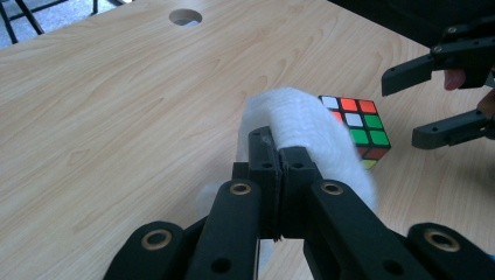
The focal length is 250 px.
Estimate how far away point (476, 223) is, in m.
0.25
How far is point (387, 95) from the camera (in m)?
0.22
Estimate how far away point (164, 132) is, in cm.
25.9
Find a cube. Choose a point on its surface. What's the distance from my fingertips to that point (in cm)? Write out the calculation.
Where the fingertips would meet: pixel (269, 157), depth ≈ 11.4 cm
Cube: pixel (355, 111), depth ≈ 23.2 cm
Forward = object depth − fingertip depth = 23.2 − 11.4 = 11.8 cm
Right of the fingertips ≈ 8.9 cm
Down from the fingertips ≈ -3.4 cm
Distance = √(forward² + right² + down²) = √(11.8² + 8.9² + (-3.4)²) = 15.2 cm
